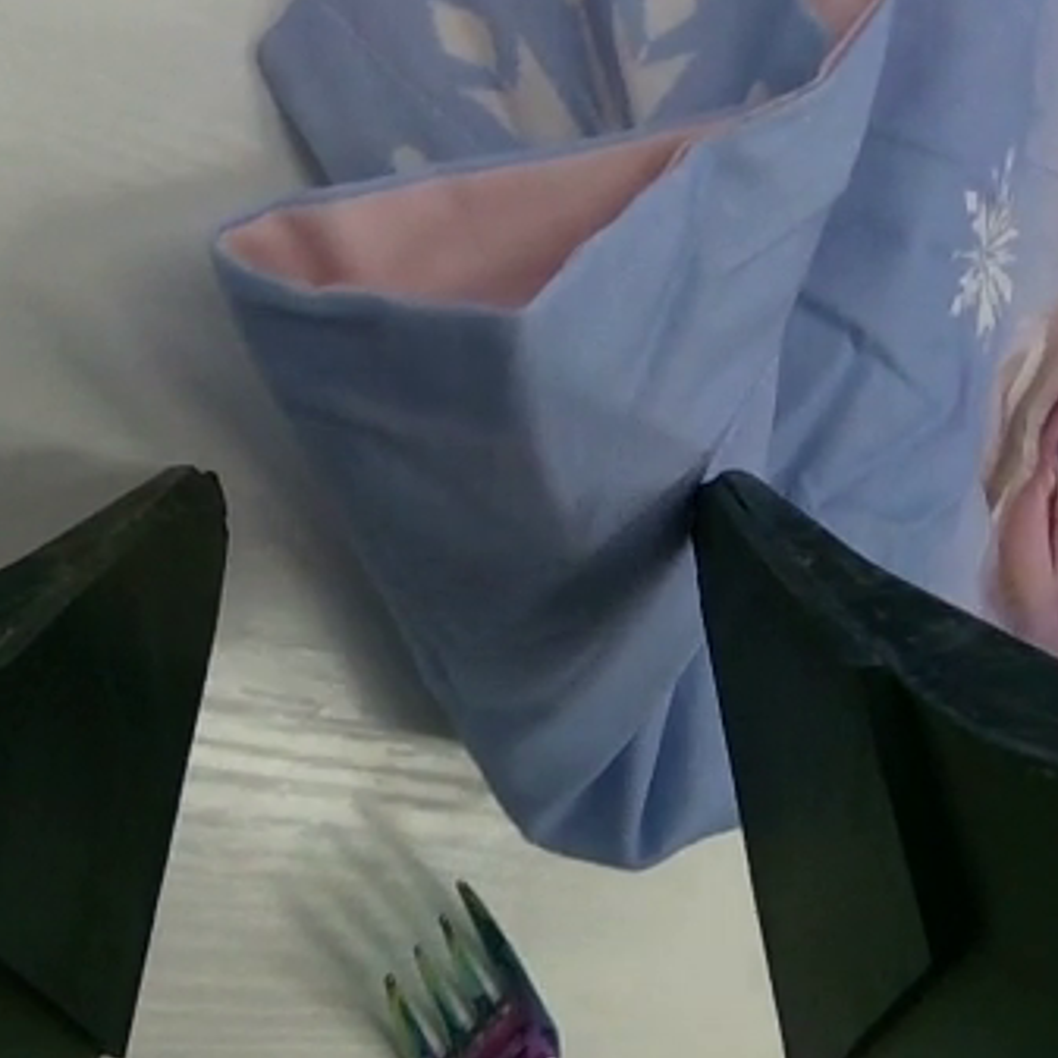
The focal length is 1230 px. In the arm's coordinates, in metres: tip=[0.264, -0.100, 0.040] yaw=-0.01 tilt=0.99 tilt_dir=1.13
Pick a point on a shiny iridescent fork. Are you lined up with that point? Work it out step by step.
Shiny iridescent fork: pixel (478, 1040)
Going straight down, the gripper lands at: (456, 494)
Gap right in the picture ≈ 0.021 m
Gap up in the picture ≈ -0.092 m
Picture right, in the arm's axes = (cos(yaw), sin(yaw)) = (cos(-0.01), sin(-0.01)) = (1.000, -0.010)
Picture up, in the arm's axes = (-sin(yaw), cos(yaw)) = (0.010, 1.000)
Move = gap right · picture right + gap up · picture up = 0.021 · (1.000, -0.010) + (-0.092) · (0.010, 1.000) = (0.020, -0.092) m
New position = tip + move = (0.264, -0.100) + (0.020, -0.092) = (0.284, -0.192) m
Length of the move = √(0.020² + (-0.092)²) = 0.094 m
Lined up (within 0.02 m)? 0.094 ≥ 0.02, so no
